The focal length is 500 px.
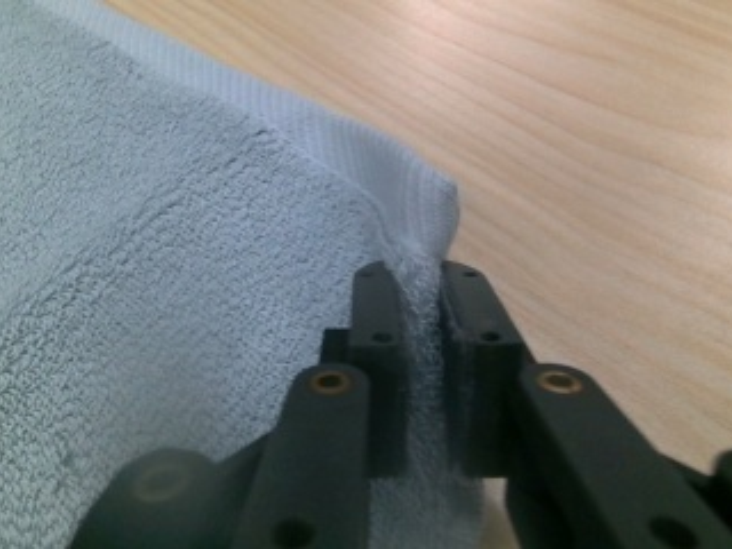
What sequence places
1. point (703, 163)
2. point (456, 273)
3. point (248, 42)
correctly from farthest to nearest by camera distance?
point (248, 42) → point (703, 163) → point (456, 273)

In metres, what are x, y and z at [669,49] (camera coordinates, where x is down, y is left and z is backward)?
(-0.072, -0.097, -0.157)

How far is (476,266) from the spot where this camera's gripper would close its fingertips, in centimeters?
2.2

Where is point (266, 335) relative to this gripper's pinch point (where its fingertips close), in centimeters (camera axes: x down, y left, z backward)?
(0.7, 3.1, 0.3)

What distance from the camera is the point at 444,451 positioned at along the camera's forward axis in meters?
0.085

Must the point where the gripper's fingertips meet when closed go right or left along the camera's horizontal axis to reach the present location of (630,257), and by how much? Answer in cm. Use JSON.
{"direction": "right", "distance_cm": 5.6}

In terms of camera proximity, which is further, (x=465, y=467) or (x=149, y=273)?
(x=149, y=273)

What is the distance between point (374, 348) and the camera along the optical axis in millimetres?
75

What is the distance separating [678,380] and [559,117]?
80 millimetres

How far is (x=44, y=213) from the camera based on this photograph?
14.7 centimetres

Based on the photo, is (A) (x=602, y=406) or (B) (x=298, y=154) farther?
(B) (x=298, y=154)

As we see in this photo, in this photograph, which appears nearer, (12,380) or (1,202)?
(12,380)

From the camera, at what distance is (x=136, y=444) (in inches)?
3.89

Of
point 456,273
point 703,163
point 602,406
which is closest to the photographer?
point 602,406

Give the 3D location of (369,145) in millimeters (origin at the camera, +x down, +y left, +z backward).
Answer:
(-36, -1, -138)

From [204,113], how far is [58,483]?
11.1 centimetres

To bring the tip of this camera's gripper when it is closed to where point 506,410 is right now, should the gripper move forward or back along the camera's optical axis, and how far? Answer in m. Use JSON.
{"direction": "back", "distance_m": 0.039}

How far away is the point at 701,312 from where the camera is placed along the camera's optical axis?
11.4cm

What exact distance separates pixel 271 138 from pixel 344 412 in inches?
4.09

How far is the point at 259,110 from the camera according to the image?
6.08 inches

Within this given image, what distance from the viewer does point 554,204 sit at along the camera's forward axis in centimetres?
13.1

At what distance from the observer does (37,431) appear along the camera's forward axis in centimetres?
10.1

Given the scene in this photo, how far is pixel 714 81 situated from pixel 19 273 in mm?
207

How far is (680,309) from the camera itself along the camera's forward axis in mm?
115

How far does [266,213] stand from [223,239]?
0.013 m

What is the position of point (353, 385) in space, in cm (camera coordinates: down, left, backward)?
(1.5, 0.2, -6.8)

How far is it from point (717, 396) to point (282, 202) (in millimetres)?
111
